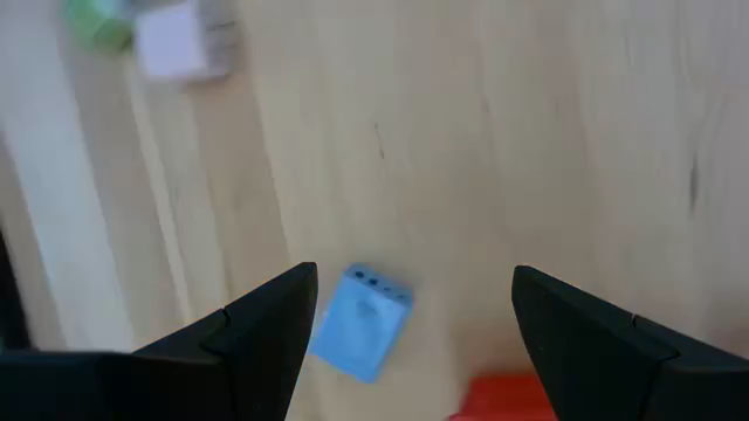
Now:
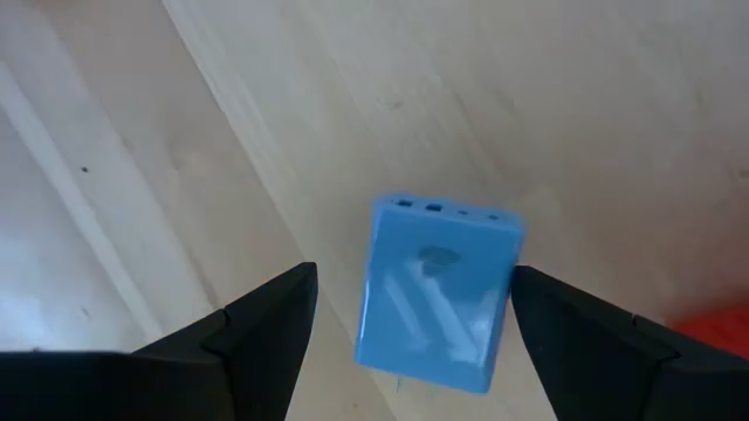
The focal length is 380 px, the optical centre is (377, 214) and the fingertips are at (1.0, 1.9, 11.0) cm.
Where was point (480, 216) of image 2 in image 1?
[393, 295]
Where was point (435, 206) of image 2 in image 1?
[374, 280]
